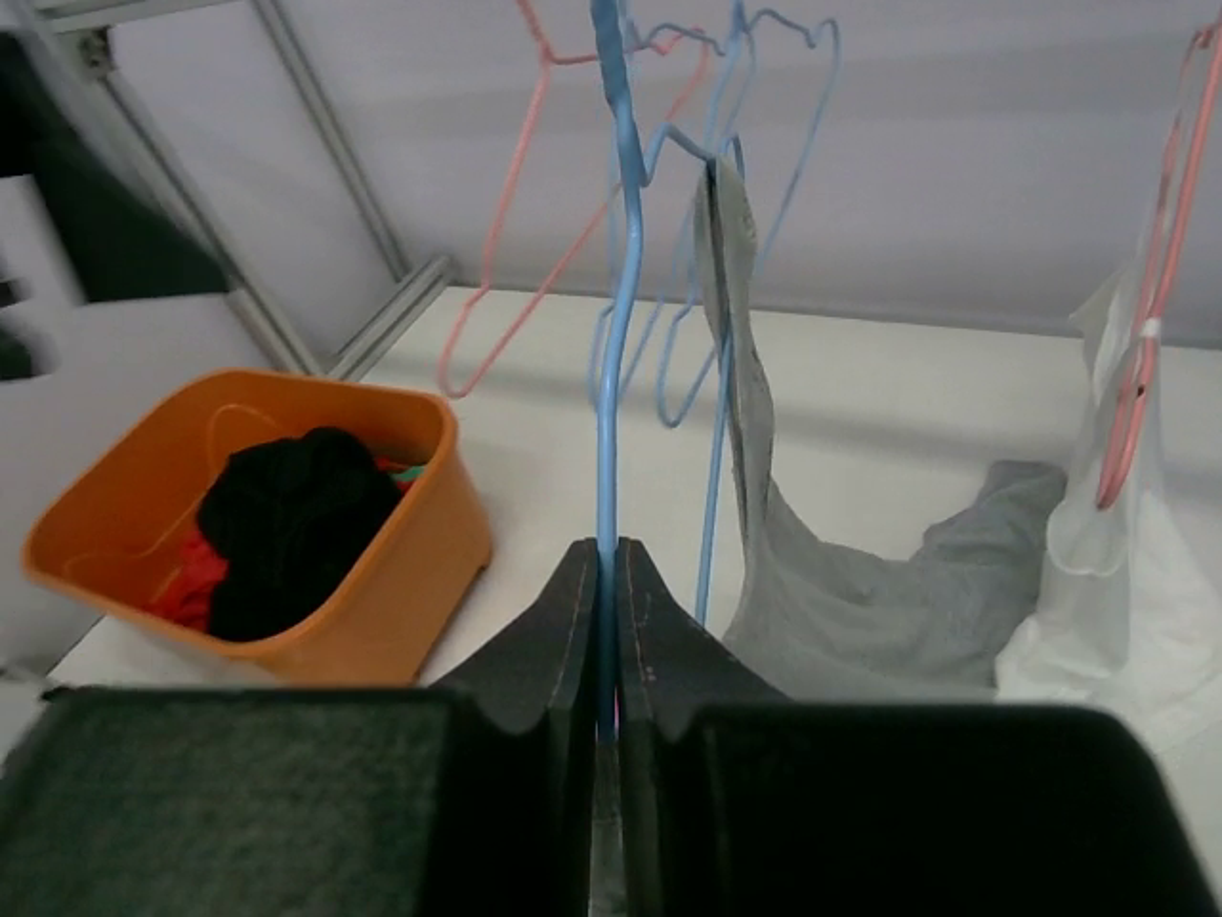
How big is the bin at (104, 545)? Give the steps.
Actual size ≈ 39.5 cm
Edge pixels: (111, 449), (473, 578)
Apparent size = √((473 - 111)² + (578 - 449)²) = 384 px
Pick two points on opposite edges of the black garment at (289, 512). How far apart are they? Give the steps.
Actual size ≈ 20.4 cm
Edge pixels: (208, 625), (346, 435)
Apparent size = √((346 - 208)² + (625 - 435)²) = 235 px
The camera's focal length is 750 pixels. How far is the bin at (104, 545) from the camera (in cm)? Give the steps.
Depth = focal length · actual size / apparent size = 750 · 39.5 / 384 = 77.1 cm
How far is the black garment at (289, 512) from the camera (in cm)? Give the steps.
Depth = focal length · actual size / apparent size = 750 · 20.4 / 235 = 65.1 cm
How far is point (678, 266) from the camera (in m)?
0.96
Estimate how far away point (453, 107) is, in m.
0.93
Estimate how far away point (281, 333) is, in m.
0.91
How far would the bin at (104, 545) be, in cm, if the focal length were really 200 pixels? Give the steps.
Depth = focal length · actual size / apparent size = 200 · 39.5 / 384 = 20.6 cm
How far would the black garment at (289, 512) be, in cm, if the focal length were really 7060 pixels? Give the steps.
Depth = focal length · actual size / apparent size = 7060 · 20.4 / 235 = 612.9 cm
